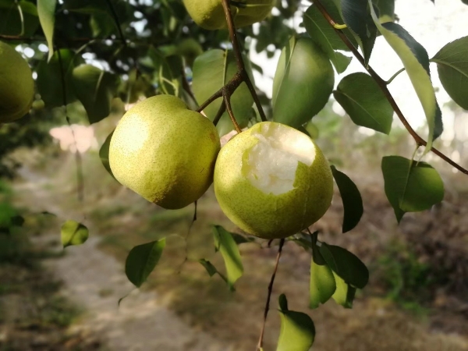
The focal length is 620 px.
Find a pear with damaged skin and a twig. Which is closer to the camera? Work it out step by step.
Pear with damaged skin: at (273, 181), depth: about 39.4 cm
Twig: at (68, 120), depth: about 55.7 cm
Compare the depths: 39.4 < 55.7
Closer to the camera: pear with damaged skin
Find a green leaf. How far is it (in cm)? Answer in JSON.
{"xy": [301, 82], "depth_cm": 42.9}
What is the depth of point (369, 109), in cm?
47.2
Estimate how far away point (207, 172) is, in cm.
41.4
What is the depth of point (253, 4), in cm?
49.7
